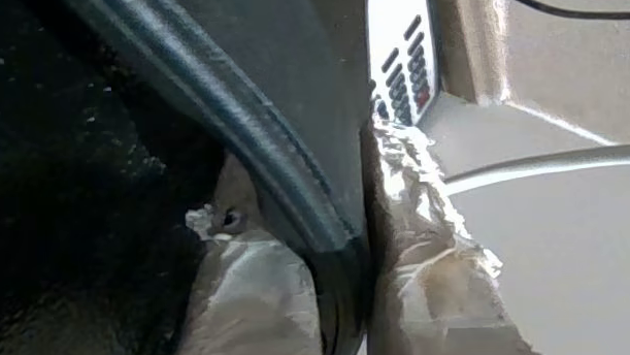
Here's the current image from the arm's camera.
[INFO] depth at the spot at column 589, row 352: 41 cm.
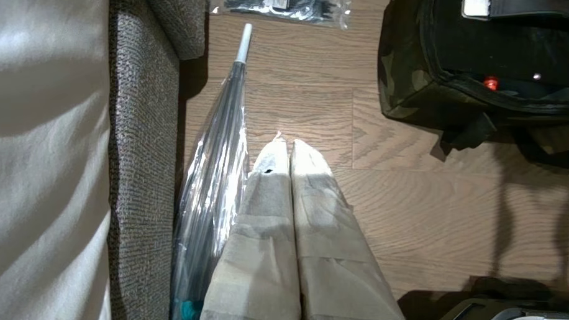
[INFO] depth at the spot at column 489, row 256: 64 cm.
